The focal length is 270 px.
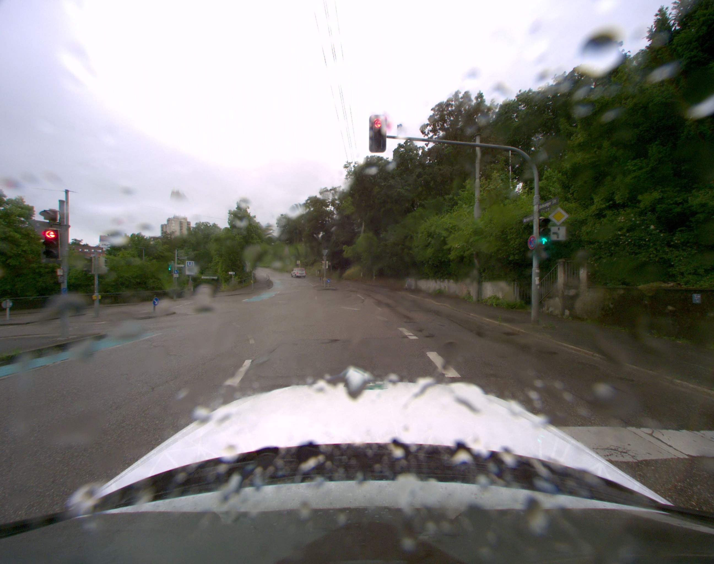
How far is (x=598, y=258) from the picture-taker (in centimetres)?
802

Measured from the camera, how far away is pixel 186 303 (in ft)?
65.0

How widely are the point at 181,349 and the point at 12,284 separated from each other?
27.6 metres

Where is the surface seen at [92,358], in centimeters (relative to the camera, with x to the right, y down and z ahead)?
(-588, 169, 582)

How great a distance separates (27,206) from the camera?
74.1ft

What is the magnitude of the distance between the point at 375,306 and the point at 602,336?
934 cm

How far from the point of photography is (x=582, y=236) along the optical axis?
8337 millimetres

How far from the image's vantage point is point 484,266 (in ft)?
48.0

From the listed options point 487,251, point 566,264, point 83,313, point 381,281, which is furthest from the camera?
point 381,281

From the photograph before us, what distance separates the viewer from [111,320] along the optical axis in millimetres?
12390

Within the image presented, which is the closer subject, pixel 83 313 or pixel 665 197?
pixel 665 197

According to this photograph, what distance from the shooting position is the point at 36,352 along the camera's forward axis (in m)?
6.50

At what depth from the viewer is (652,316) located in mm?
6572

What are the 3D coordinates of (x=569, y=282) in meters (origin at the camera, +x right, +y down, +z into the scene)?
(7.23, 0.08, 9.30)

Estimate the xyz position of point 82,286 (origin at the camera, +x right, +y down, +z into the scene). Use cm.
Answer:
(-2322, 51, 2219)

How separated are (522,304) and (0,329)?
23110 millimetres

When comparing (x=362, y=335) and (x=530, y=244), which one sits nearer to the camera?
(x=362, y=335)

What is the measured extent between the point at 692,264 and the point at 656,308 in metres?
1.18

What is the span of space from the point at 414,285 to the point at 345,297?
367 inches

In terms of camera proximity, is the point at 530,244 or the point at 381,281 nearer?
the point at 530,244

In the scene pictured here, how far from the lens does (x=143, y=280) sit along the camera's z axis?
24.2 metres

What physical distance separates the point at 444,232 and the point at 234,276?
89.0 ft

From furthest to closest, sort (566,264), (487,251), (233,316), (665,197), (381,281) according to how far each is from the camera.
(381,281), (487,251), (233,316), (566,264), (665,197)
